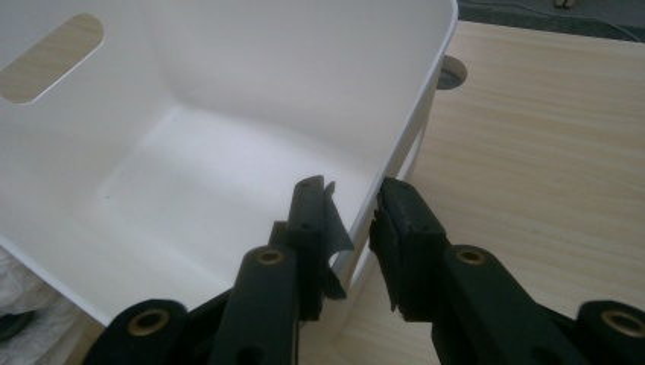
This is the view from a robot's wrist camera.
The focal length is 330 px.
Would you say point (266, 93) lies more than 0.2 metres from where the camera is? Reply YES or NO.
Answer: YES
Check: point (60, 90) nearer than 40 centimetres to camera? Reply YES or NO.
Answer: YES
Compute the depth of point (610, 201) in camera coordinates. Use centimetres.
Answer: 23.4 centimetres
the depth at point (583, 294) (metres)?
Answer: 0.208 metres
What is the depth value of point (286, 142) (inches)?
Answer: 11.4 inches
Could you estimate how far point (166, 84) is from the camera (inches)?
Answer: 12.0 inches
